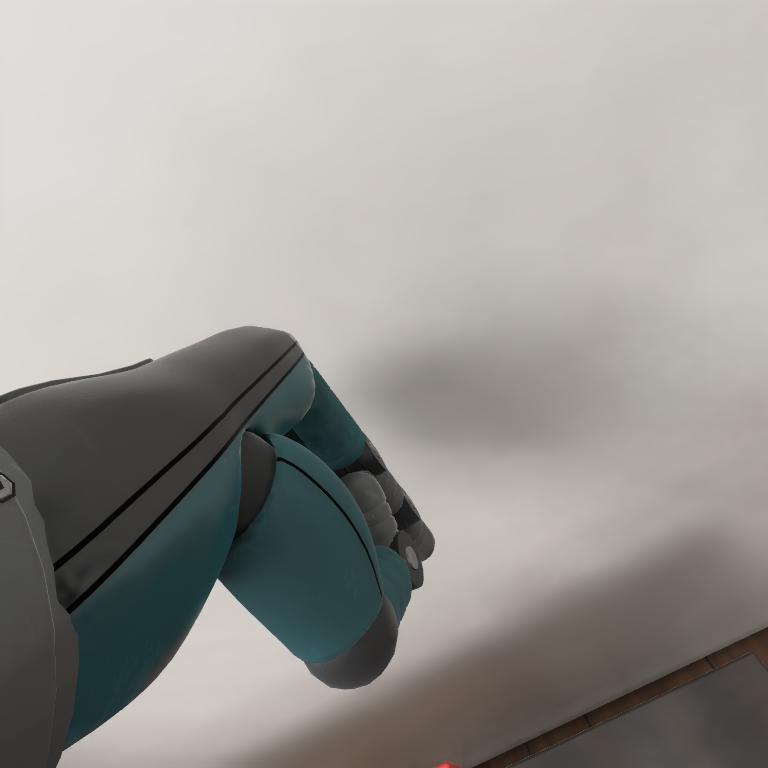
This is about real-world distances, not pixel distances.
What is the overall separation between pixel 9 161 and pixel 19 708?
0.193 metres

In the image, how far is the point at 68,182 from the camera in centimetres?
17.7

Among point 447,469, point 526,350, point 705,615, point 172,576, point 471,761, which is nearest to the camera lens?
point 172,576

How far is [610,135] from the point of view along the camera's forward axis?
22.1cm

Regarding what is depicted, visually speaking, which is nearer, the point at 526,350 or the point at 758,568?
the point at 526,350

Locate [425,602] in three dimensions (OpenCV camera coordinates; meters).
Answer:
(0.039, 0.206, 0.450)

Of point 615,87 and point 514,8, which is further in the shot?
point 615,87

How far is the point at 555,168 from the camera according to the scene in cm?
22.3

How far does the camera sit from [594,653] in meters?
0.676

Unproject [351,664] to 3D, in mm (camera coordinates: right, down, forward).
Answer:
(-7, 58, 99)

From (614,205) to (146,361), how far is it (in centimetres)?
23.7

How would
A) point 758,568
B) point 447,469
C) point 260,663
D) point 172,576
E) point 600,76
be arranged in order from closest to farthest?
point 172,576
point 600,76
point 447,469
point 260,663
point 758,568

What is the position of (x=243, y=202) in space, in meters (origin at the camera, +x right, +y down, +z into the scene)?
(-0.058, -0.075, 0.197)

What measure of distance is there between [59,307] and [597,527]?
45.2 centimetres

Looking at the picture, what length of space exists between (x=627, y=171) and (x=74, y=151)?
24.0 centimetres

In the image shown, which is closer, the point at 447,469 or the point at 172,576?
the point at 172,576

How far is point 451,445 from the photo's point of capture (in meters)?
0.324

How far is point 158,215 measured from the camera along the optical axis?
0.192 m

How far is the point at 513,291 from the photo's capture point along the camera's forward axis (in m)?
0.260

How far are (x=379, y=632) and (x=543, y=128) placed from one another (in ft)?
0.691

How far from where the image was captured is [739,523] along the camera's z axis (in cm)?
53.1

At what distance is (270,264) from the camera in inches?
8.49

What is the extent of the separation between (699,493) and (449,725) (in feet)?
1.670
